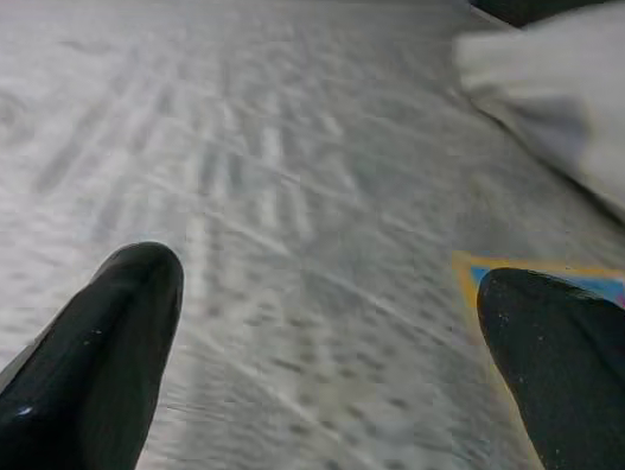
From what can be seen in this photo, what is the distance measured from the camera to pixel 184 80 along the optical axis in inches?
26.74

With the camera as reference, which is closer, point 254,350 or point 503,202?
point 254,350

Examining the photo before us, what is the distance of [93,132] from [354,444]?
1.431 feet

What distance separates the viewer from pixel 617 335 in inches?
2.74

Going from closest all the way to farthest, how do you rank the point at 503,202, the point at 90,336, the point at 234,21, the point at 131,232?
the point at 90,336, the point at 131,232, the point at 503,202, the point at 234,21

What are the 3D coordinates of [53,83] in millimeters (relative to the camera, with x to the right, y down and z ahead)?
(-342, -200, 636)

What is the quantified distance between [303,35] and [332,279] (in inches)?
28.27

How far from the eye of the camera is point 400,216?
16.67 inches

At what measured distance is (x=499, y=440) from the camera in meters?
0.245

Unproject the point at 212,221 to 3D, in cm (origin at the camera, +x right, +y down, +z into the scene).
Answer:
(-8.2, -1.1, 39.3)

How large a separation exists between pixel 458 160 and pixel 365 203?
154 mm

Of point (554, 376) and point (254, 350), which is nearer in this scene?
point (554, 376)

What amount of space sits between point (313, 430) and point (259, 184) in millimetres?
258

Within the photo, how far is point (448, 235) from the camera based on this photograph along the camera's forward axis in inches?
15.93

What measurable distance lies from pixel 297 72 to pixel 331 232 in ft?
1.397

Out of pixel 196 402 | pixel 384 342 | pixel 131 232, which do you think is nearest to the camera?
pixel 196 402

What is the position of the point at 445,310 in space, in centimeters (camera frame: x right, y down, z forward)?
(9.0, 5.1, 32.7)

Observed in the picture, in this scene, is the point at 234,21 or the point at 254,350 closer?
the point at 254,350

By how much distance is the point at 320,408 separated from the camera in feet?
0.837

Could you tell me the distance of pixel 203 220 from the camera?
39.4 centimetres

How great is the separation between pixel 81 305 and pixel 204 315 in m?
0.239

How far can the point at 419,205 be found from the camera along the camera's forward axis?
0.442 m

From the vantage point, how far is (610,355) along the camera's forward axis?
0.067 metres
